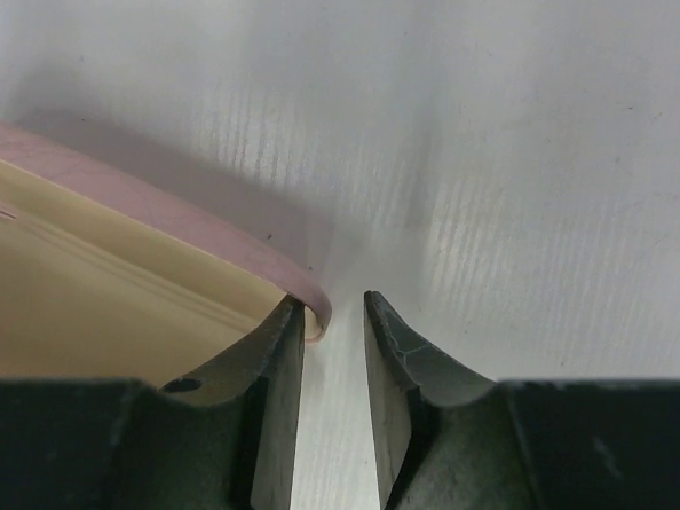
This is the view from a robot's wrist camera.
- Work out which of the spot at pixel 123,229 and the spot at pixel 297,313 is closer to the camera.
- The spot at pixel 297,313
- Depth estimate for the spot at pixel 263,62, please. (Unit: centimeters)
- 16.3 centimeters
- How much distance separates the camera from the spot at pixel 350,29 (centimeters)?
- 15.7 centimeters
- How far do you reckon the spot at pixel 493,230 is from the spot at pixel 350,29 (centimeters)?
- 8.9 centimeters
